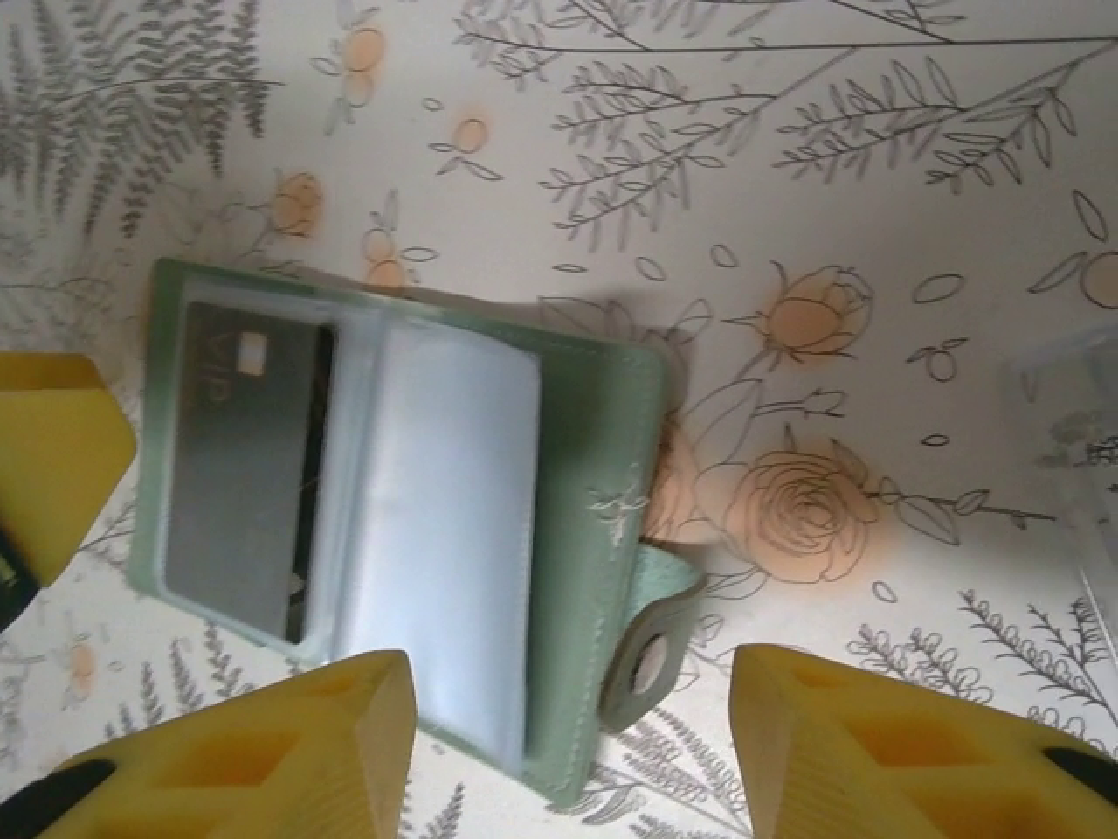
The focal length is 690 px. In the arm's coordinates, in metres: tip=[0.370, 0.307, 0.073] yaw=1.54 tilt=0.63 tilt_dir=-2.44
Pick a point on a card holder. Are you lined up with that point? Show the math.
Card holder: at (586, 525)
Going straight down, the gripper lands at: (661, 610)
Gap right in the picture ≈ -0.020 m
Gap up in the picture ≈ 0.013 m
Picture right, in the arm's axes = (cos(yaw), sin(yaw)) = (cos(1.54), sin(1.54)) = (0.031, 1.000)
Picture up, in the arm's axes = (-sin(yaw), cos(yaw)) = (-1.000, 0.031)
Move = gap right × picture right + gap up × picture up = -0.020 × (0.031, 1.000) + 0.013 × (-1.000, 0.031) = (-0.014, -0.020) m
Target = tip + move = (0.370, 0.307) + (-0.014, -0.020) = (0.356, 0.287) m
Distance to move = √((-0.014)² + (-0.020)²) = 0.024 m
Lined up (within 0.02 m)? 0.024 ≥ 0.02, so no
